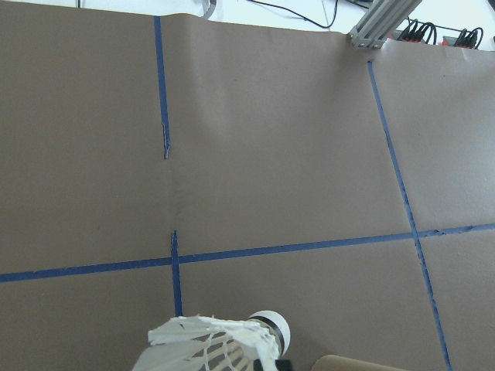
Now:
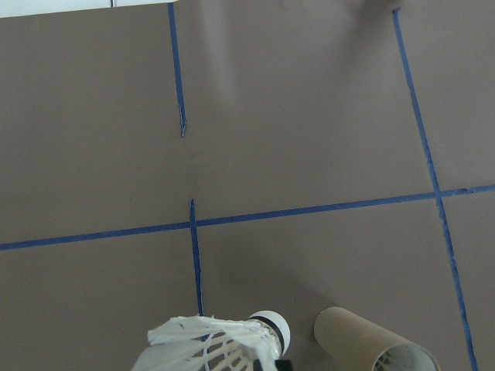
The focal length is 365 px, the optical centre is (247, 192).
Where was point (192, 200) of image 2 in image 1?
[174, 232]
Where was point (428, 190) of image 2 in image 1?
[406, 230]
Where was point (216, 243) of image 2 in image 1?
[201, 282]
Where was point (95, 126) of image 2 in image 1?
[57, 137]
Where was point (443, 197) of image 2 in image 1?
[420, 237]
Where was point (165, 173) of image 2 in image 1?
[143, 199]
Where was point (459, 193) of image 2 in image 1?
[432, 234]
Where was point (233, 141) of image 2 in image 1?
[221, 169]
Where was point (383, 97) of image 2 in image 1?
[363, 139]
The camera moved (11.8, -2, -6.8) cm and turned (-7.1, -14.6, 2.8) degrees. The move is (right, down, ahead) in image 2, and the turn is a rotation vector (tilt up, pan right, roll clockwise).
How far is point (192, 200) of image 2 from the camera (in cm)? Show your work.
Match in image 1: (174, 232)
Lens distortion: small
Without the rotation = (174, 232) rotated by (7.1, 14.6, -2.8) degrees = (269, 187)
Parallax in x = 269 − 192 = 77 px
Pixels from centre = 269 − 247 = 22 px
Depth = (focal length × move right − pixels from centre × move ahead) / parallax = (365 × 11.8 − 22 × (-6.8)) / 77 = (4307 − (-149.6)) / 77 = 4456.6 / 77 = 57.9 cm
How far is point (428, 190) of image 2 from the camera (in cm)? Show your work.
Match in image 1: (406, 230)
Lens distortion: small
Without the rotation = (406, 230) rotated by (7.1, 14.6, -2.8) degrees = (533, 175)
Parallax in x = 533 − 428 = 105 px
Pixels from centre = 533 − 247 = 286 px
Depth = (focal length × move right − pixels from centre × move ahead) / parallax = (365 × 11.8 − 286 × (-6.8)) / 105 = (4307 − (-1944.8)) / 105 = 6251.8 / 105 = 59.5 cm
